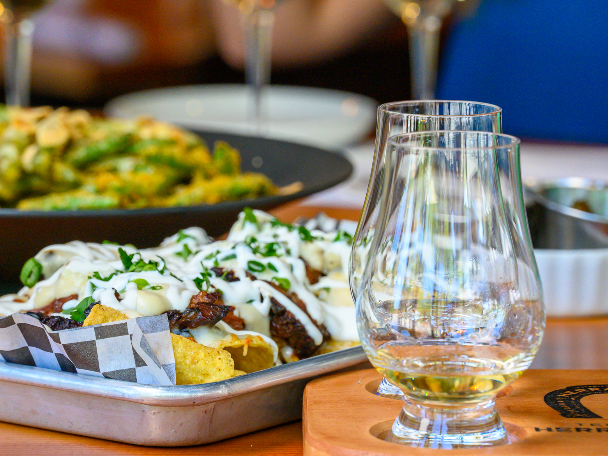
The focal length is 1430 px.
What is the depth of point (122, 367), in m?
0.560
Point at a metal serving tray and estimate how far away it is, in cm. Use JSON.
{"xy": [112, 398], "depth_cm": 55.9}
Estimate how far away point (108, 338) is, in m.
0.556
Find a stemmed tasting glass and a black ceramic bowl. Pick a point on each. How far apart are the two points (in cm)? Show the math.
Stemmed tasting glass: pixel (450, 285), depth ≈ 52.7 cm
Black ceramic bowl: pixel (36, 229), depth ≈ 74.6 cm
Gap in the image plane ≈ 17.6 cm
Depth gap = 74.6 - 52.7 = 21.9 cm
Total distance = √(gap in the image plane² + depth gap²) = √(17.6² + 21.9²) = 28.1 cm
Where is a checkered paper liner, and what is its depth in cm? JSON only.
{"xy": [30, 338], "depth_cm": 57.1}
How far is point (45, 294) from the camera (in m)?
0.622
